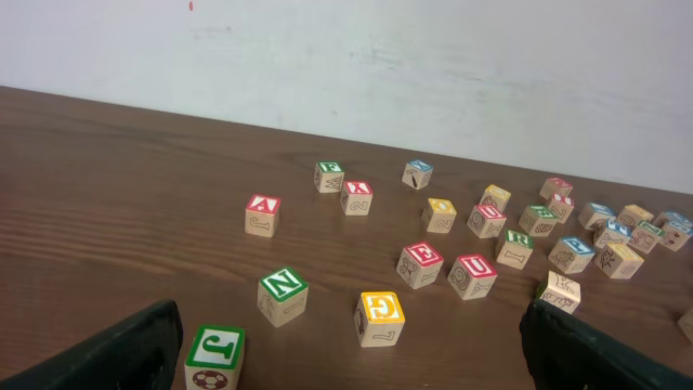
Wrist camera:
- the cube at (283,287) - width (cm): 4.3
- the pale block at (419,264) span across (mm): 45
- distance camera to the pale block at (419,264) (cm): 32.7
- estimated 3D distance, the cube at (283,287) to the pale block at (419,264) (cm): 12.8
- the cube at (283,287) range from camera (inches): 10.8
